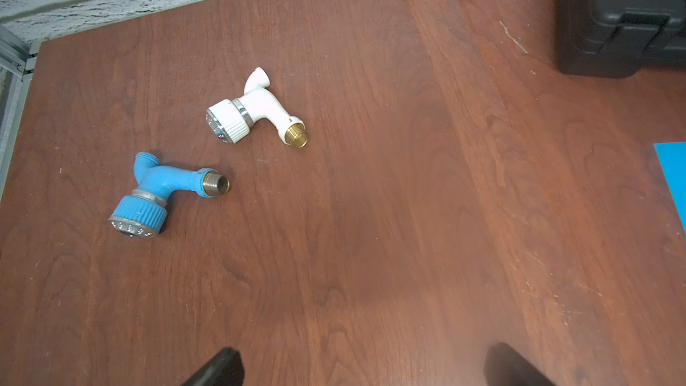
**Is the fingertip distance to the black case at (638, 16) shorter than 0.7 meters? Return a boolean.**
True

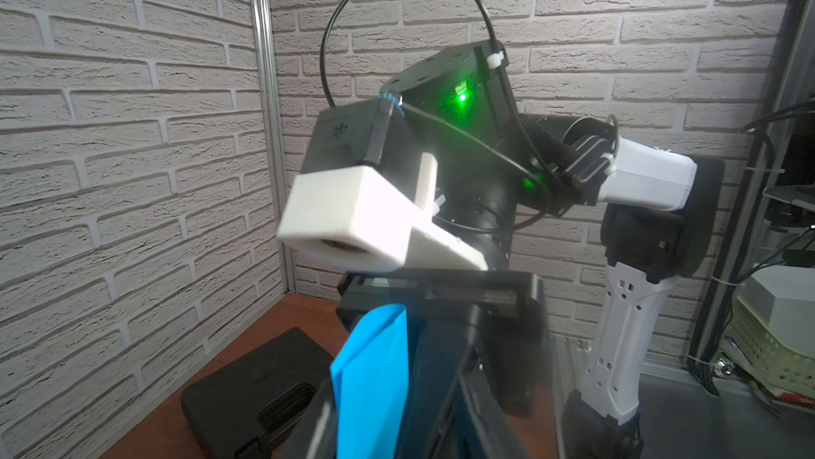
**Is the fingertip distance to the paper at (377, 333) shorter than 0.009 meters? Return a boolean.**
False

